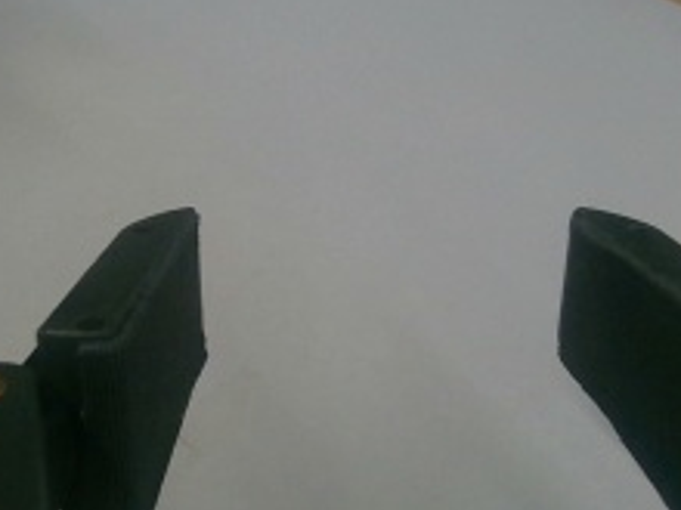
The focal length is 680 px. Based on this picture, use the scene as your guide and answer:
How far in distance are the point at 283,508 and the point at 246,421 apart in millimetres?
28

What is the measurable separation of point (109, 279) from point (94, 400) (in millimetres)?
17

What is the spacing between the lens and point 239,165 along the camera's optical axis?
0.28 metres

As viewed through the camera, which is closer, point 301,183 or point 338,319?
point 338,319

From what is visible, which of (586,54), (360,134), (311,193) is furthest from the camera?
(586,54)

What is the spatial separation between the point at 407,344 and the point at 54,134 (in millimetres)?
175

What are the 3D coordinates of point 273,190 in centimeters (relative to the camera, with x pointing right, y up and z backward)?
(-2.7, 2.7, -27.3)

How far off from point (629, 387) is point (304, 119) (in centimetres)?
24.2

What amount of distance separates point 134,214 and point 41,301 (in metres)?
0.05

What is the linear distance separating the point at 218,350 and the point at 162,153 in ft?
0.34

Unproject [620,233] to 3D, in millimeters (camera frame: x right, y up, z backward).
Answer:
(38, 3, -93)

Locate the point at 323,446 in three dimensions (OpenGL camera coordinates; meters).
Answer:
(-0.005, -0.055, -0.199)

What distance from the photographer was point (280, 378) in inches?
8.39

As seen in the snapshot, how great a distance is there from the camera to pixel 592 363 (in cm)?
9.6

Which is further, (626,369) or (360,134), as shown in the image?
(360,134)

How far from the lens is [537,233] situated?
0.899 feet

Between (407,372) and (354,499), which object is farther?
(407,372)

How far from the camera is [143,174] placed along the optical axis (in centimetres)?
27.1

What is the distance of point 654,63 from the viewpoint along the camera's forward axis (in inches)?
15.01

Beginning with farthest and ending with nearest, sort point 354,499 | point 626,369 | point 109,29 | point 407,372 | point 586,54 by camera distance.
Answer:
point 586,54
point 109,29
point 407,372
point 354,499
point 626,369

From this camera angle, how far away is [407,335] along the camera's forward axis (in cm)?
23.1

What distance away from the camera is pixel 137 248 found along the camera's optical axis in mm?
87

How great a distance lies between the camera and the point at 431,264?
25.6 centimetres
